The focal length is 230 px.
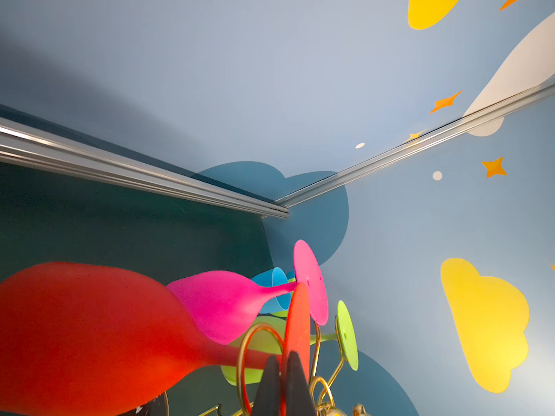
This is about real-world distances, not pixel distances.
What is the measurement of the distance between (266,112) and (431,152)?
58.0cm

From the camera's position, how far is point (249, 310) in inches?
8.90

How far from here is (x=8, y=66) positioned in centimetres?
22.3

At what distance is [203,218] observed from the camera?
1.901ft

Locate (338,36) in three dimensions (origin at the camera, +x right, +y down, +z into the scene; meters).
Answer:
(0.073, -0.188, 0.297)

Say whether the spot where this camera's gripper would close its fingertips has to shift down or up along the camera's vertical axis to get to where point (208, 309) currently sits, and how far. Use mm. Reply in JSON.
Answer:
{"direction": "down", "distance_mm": 33}

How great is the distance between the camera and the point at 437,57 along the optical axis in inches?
15.25

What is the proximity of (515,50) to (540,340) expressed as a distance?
654 millimetres

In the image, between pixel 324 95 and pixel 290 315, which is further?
pixel 324 95

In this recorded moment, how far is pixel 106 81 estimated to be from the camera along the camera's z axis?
264mm

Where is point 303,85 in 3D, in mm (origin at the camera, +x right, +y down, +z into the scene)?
(38, -165, 358)

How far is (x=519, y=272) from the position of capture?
0.607 m

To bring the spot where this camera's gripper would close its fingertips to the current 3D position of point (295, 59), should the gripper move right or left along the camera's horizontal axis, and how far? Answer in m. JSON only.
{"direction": "right", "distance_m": 0.023}

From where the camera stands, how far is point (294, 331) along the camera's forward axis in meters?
0.094

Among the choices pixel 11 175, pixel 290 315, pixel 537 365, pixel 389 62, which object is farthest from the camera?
pixel 537 365

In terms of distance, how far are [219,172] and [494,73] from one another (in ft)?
1.946

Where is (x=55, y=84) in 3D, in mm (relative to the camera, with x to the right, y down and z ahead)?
(-223, -115, 251)

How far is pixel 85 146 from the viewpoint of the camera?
1.003ft

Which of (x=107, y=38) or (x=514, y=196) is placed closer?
(x=107, y=38)

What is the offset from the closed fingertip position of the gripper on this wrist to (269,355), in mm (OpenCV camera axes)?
(-4, 4, 14)

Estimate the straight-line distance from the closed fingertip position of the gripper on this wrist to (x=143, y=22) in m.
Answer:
0.278

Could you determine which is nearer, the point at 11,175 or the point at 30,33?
the point at 30,33

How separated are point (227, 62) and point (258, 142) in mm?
190

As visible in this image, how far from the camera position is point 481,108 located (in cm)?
64.6

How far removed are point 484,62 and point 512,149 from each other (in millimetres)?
345

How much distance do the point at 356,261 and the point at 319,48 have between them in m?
0.627

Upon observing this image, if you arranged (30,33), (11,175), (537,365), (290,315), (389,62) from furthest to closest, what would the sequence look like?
(537,365) → (389,62) → (11,175) → (30,33) → (290,315)
